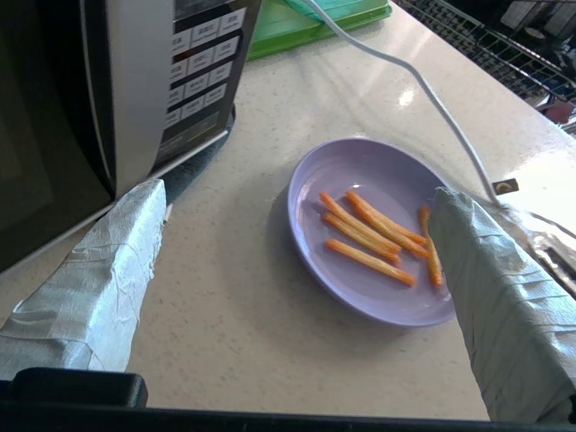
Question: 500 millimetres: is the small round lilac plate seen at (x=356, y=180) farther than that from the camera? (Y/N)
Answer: N

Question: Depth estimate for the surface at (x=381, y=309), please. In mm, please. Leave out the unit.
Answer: 338

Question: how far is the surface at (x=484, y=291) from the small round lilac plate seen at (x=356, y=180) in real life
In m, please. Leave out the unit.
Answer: 0.316

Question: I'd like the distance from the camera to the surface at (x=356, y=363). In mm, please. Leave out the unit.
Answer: 319

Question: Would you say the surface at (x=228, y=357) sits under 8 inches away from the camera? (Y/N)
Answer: N

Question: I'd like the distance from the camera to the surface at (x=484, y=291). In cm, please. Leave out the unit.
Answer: 9.8

